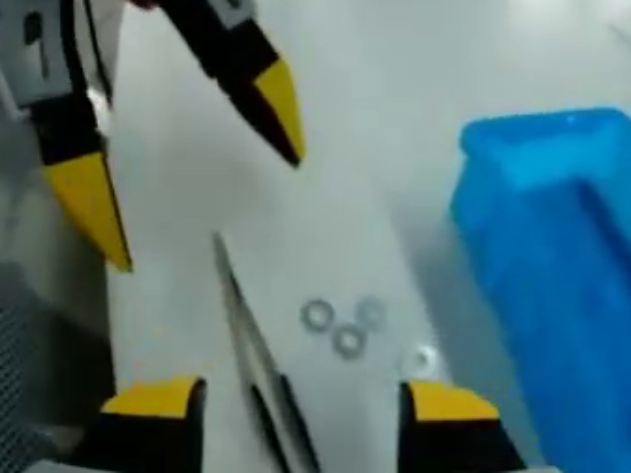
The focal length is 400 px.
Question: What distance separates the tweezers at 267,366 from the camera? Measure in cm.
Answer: 15.9 cm.

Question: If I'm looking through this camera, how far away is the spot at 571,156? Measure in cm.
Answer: 18.8 cm.

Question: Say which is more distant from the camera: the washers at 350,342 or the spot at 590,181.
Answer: The spot at 590,181.

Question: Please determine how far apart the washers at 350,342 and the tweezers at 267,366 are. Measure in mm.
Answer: 36 mm.

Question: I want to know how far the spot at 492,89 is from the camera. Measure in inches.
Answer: 10.3 in.

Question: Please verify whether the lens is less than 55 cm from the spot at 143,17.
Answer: Yes.

